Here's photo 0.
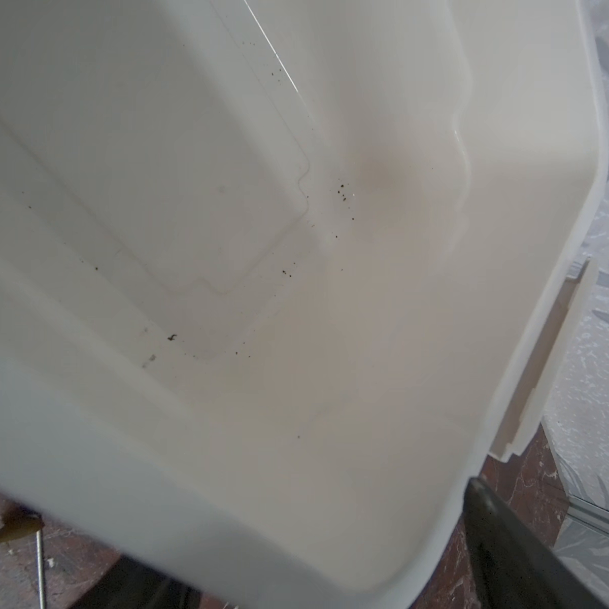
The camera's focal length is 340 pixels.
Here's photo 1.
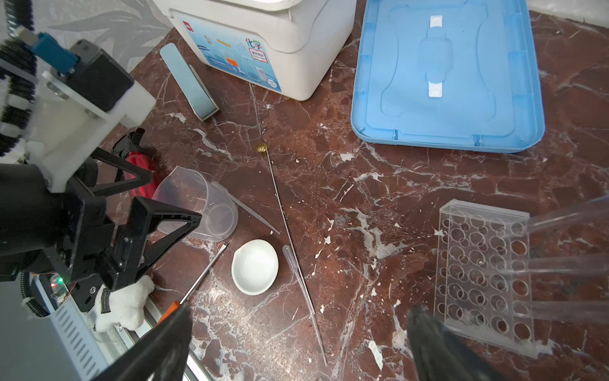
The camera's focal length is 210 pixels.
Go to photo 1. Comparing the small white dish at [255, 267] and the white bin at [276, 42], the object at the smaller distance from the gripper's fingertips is the small white dish.
